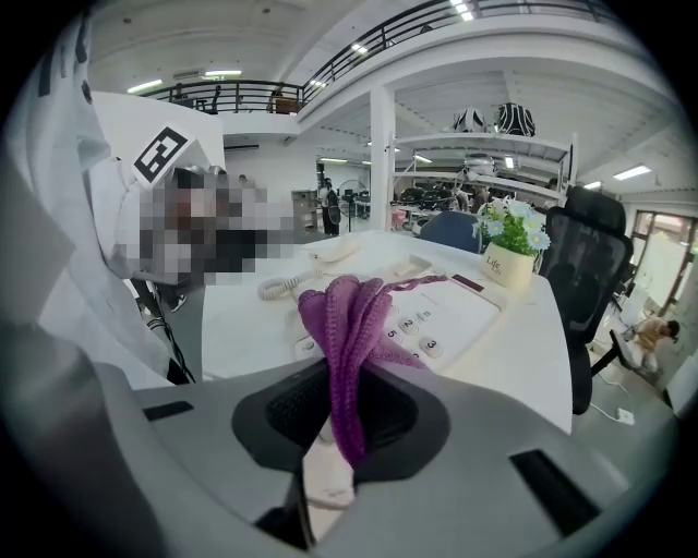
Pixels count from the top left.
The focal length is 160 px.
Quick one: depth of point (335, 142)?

4.15m

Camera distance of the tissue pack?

tissue pack not visible

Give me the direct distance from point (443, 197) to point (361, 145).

4.18m

